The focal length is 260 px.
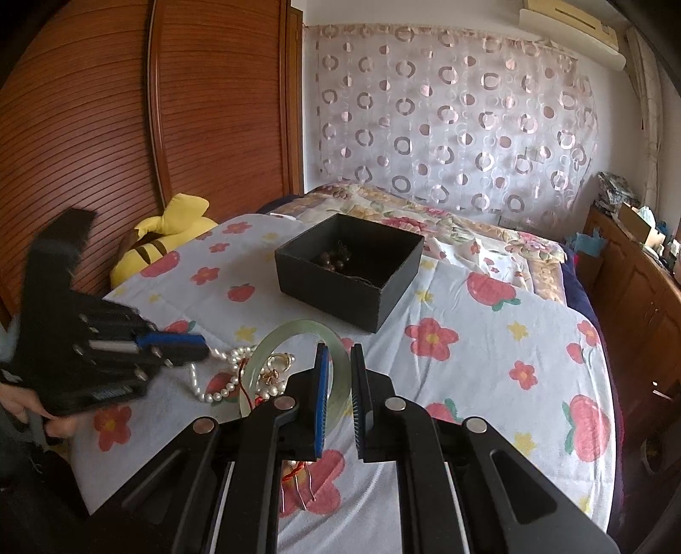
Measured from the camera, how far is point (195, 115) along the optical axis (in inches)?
27.19

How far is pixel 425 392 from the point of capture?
0.199 meters

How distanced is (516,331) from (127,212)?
3.331ft

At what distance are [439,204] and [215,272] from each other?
1.928 m

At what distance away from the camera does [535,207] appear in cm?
149.4

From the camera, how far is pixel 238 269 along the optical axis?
0.344 m

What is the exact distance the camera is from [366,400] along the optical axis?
0.263 ft

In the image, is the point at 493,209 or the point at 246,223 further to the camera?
the point at 493,209

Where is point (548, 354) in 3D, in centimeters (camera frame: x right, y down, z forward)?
(23.4, 7.5, 21.7)

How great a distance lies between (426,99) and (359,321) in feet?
6.359

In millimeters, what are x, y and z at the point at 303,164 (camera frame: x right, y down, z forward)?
(-330, -1114, 2195)

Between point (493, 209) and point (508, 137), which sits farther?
point (493, 209)

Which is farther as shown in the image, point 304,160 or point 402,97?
point 304,160

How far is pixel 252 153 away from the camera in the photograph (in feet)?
3.385

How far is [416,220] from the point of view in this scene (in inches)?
45.49

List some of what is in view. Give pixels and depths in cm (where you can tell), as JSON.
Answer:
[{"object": "pale green jade bangle", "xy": [297, 330]}, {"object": "black box", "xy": [332, 290], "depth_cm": 25.0}, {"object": "wooden wardrobe", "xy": [127, 127]}, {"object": "pearl necklace", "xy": [216, 396]}, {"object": "patterned curtain", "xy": [447, 119], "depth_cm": 148.8}]

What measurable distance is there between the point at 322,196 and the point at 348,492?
128.9 centimetres

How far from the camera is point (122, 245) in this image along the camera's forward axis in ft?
1.646
